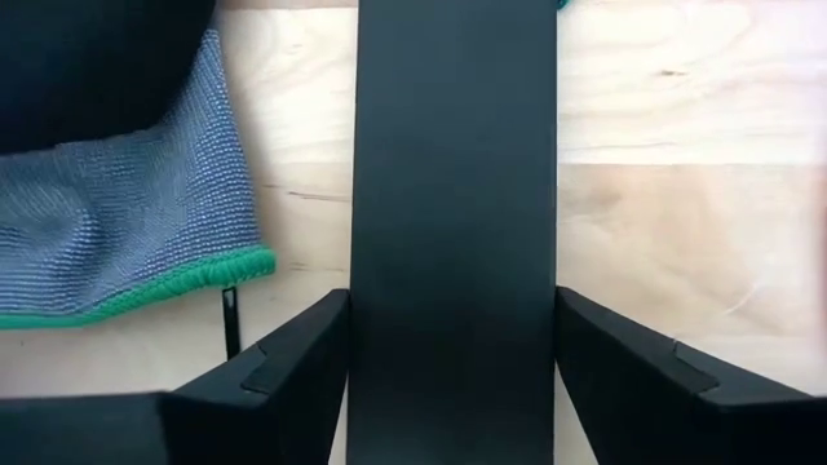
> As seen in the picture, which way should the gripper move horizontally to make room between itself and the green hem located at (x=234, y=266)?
right
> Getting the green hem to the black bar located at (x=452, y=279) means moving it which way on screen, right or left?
right
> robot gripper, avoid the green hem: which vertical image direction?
down
